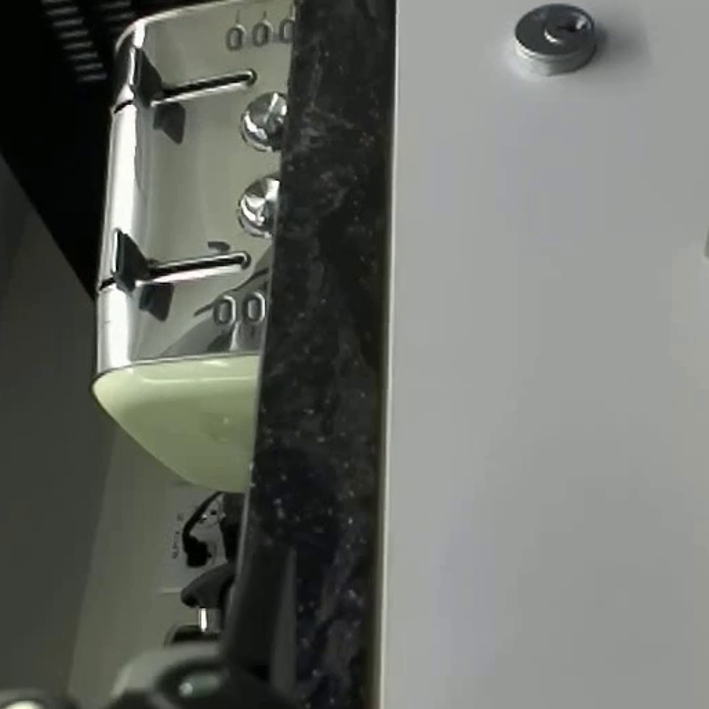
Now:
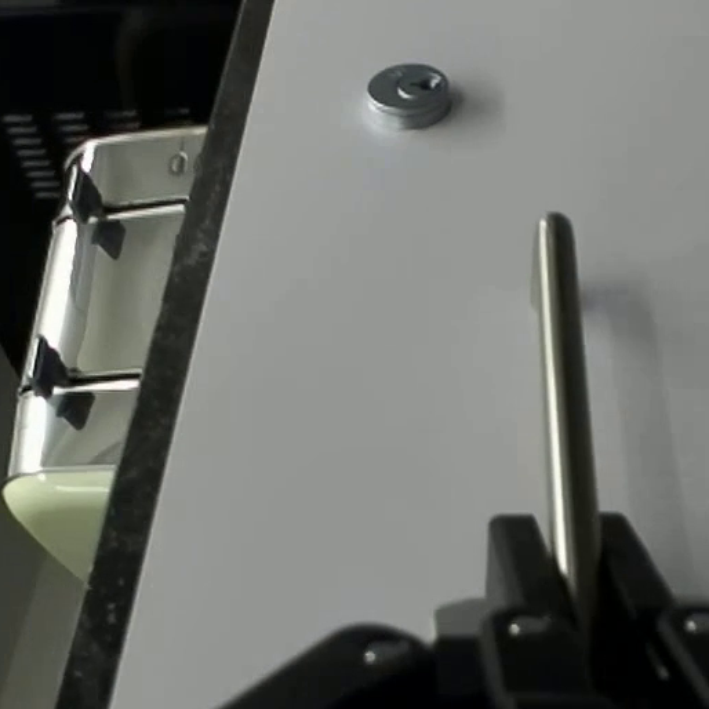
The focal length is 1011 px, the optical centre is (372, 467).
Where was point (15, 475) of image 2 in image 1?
[104, 370]
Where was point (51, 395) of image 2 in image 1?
[133, 288]
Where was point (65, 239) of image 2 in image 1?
[126, 126]
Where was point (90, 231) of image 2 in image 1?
[152, 115]
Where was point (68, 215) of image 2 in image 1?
[127, 101]
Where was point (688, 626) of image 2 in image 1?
on the gripper
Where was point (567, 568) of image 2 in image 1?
moved
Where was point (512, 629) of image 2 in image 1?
on the gripper
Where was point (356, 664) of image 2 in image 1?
on the gripper
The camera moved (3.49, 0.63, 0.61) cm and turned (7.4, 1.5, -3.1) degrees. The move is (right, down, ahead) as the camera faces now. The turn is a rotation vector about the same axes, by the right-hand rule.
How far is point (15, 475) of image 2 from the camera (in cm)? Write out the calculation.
Same point in image 1: (104, 370)
Lens distortion: small
Without the rotation = (104, 370) rotated by (-7.4, -1.5, 3.1) degrees = (79, 486)
Disparity in x = 79 − 15 = 64 px
Pixels from centre = 79 − 372 = -293 px
Depth = (focal length × move right − pixels from centre × move ahead) ÷ disparity = (1011 × 3.49 − (-293) × 0.61) ÷ 64 = (3528.39 − (-178.73)) ÷ 64 = 3707.12 ÷ 64 = 57.9 cm
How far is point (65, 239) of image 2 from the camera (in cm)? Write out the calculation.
Same point in image 1: (126, 126)
Lens distortion: small
Without the rotation = (126, 126) rotated by (-7.4, -1.5, 3.1) degrees = (122, 251)
Disparity in x = 122 − 65 = 57 px
Pixels from centre = 122 − 372 = -250 px
Depth = (focal length × move right − pixels from centre × move ahead) ÷ disparity = (1011 × 3.49 − (-250) × 0.61) ÷ 57 = (3528.39 − (-152.5)) ÷ 57 = 3680.89 ÷ 57 = 64.6 cm
